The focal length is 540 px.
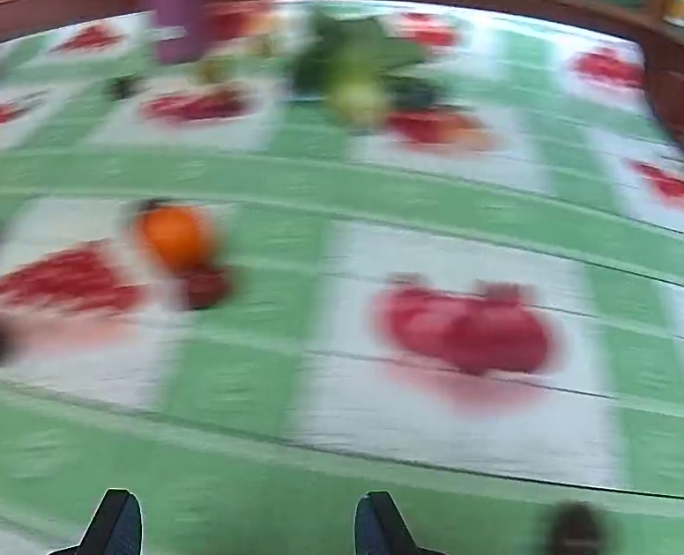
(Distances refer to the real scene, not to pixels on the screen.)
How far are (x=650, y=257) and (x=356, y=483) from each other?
0.784ft

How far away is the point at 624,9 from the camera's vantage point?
1.083m

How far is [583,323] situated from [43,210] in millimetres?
308

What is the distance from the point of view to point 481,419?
0.205 metres

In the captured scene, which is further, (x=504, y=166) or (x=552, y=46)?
(x=552, y=46)

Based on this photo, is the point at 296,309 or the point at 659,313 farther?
the point at 659,313

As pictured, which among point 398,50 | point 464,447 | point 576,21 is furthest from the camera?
point 576,21

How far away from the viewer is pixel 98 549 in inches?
2.98

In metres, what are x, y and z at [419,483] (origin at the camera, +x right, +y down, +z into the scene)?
(0.029, 0.072, 0.183)

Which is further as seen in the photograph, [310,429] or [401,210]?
[401,210]

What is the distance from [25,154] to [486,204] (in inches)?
12.67

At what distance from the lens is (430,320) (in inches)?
9.57

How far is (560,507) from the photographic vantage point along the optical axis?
178 mm

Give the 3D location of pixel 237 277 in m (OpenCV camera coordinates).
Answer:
(-0.049, 0.000, 0.254)

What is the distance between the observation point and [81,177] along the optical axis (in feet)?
1.048

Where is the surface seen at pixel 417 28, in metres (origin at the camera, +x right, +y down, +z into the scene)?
(0.086, -0.258, 0.518)

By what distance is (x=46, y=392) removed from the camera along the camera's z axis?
0.645 ft

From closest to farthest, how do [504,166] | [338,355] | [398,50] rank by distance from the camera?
1. [338,355]
2. [504,166]
3. [398,50]

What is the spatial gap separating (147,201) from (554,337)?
0.759 ft

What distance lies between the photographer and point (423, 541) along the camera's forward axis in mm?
166

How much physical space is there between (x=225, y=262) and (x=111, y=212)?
0.279 ft

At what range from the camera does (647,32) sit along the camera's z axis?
105.3cm

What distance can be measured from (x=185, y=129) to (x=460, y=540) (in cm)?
32.0
